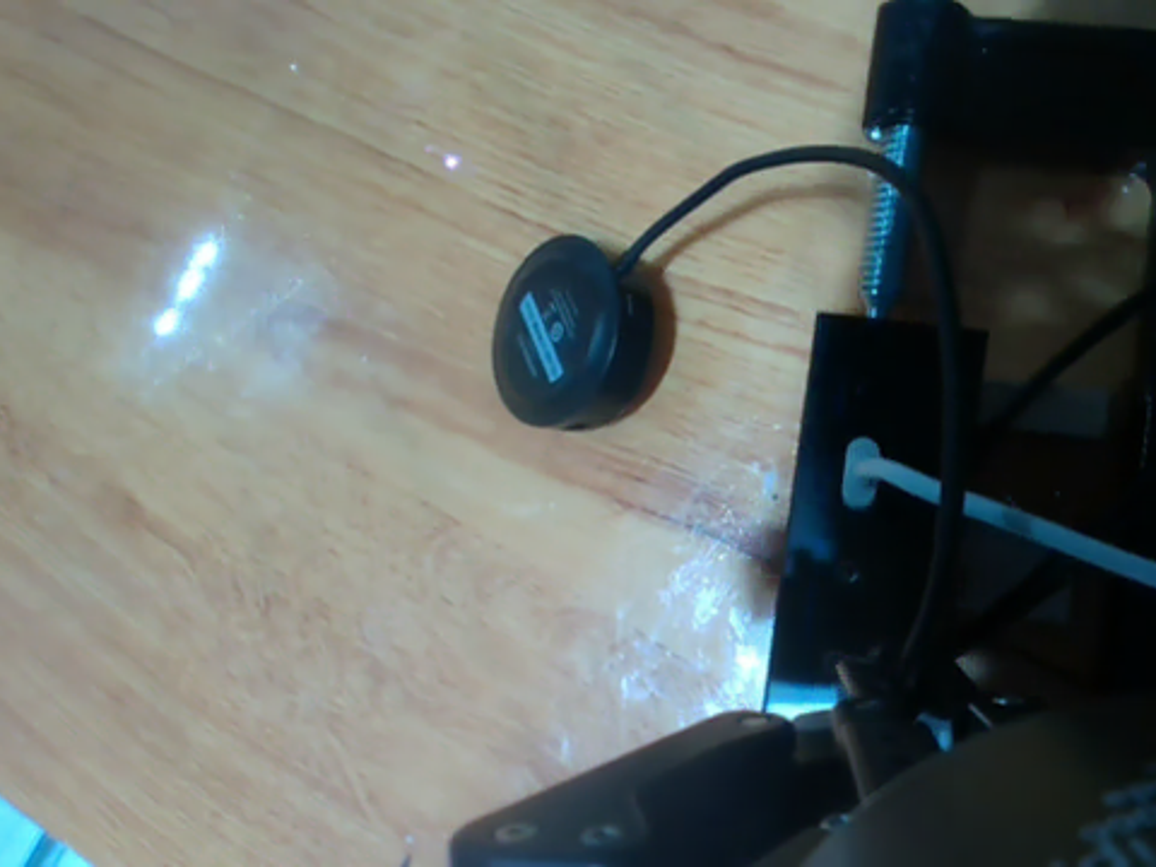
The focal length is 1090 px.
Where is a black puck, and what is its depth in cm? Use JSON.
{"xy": [576, 321], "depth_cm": 32.6}
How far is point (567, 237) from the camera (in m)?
0.337
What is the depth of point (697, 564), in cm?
35.0
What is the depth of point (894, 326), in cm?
26.7
